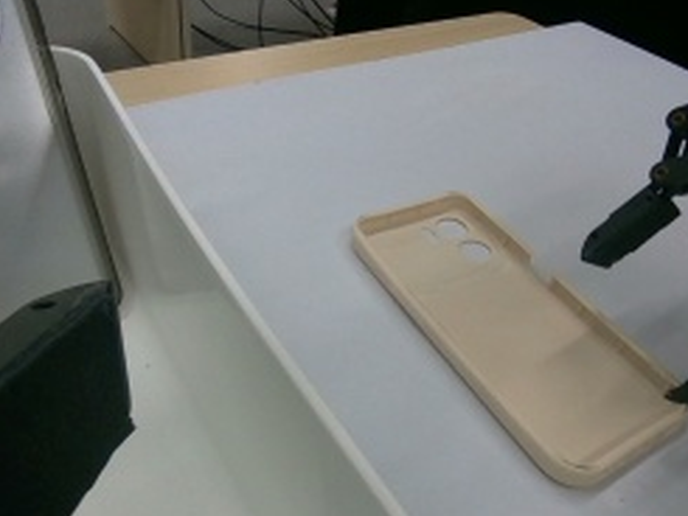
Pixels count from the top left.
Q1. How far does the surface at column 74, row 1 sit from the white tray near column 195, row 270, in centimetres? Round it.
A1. About 239 cm

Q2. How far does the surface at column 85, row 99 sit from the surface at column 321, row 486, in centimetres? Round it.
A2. About 19 cm

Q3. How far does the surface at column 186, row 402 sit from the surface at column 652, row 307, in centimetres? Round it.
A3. About 24 cm

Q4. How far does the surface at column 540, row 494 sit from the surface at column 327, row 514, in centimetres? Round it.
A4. About 12 cm

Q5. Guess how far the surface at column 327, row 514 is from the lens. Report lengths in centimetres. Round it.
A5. About 14 cm

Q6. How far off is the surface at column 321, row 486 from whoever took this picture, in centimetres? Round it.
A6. About 14 cm

